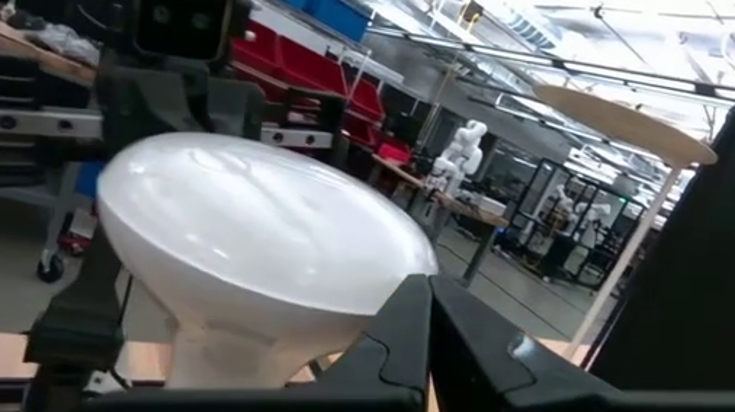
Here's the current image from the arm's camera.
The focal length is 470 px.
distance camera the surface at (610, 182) Approximately 5685 mm.
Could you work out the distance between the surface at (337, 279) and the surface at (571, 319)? The distance is about 5862 mm.
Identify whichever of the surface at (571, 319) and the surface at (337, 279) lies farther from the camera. The surface at (571, 319) is the more distant one.
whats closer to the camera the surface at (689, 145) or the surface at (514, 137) The surface at (689, 145).
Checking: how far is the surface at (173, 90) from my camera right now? Approximately 211 mm.
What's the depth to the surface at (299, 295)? About 105 mm from the camera.
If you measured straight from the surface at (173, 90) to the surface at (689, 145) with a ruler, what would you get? 917 mm
